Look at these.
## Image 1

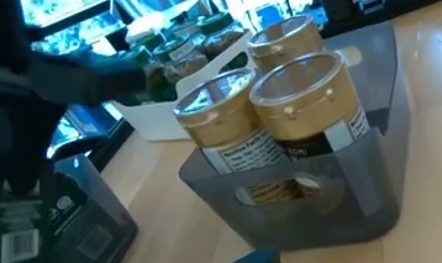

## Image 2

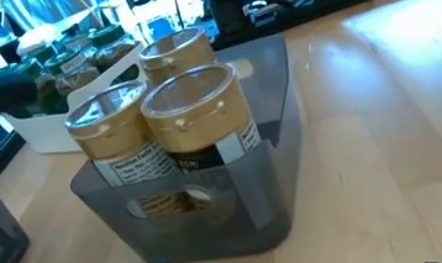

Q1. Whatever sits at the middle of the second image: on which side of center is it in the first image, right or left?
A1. right

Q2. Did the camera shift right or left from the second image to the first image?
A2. left

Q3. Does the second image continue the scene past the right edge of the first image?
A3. yes

